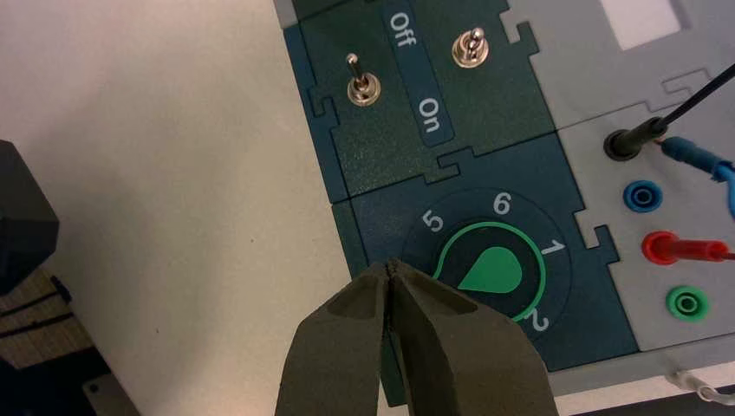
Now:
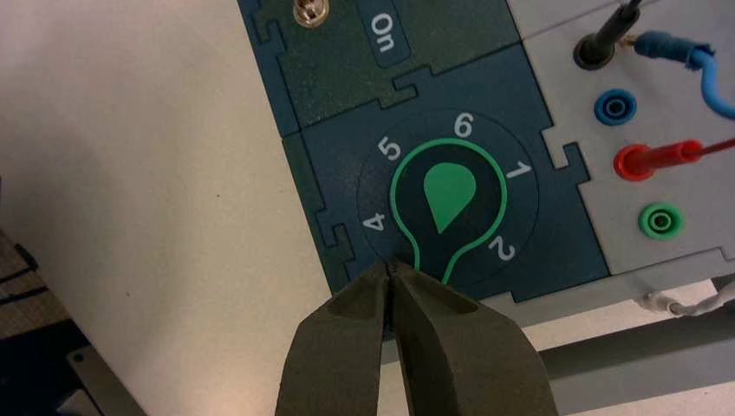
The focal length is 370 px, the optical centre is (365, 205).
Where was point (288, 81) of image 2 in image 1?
[339, 153]
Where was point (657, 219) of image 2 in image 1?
[683, 302]
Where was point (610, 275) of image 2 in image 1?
[639, 351]
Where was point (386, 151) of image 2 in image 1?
[429, 223]
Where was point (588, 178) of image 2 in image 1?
[618, 259]
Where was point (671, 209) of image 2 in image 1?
[697, 293]
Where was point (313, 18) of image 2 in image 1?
[365, 98]
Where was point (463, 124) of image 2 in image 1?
[501, 202]
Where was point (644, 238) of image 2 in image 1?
[671, 318]
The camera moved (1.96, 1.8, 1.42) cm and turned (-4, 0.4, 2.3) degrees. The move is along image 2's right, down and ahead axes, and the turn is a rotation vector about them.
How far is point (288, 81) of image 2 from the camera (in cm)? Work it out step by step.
Match in image 1: (339, 153)
Lens distortion: small
Corrected for the turn = (339, 153) rotated by (4, -0.4, -2.3) degrees = (333, 127)
Parallax in y = 127 − 81 = 46 px
Pixels from centre = 127 − 205 = -78 px
Depth = (focal length × move down − pixels from centre × move ahead) / parallax = (370 × 1.8 − (-78) × 1.42) / 46 = (666 − (-110.76)) / 46 = 776.76 / 46 = 16.9 cm
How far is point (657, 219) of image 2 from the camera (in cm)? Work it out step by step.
Match in image 1: (683, 302)
Lens distortion: small
Corrected for the turn = (683, 302) rotated by (4, -0.4, -2.3) degrees = (677, 262)
Parallax in y = 262 − 219 = 43 px
Pixels from centre = 262 − 205 = 57 px
Depth = (focal length × move down − pixels from centre × move ahead) / parallax = (370 × 1.8 − 57 × 1.42) / 43 = (666 − 80.94) / 43 = 585.06 / 43 = 13.6 cm
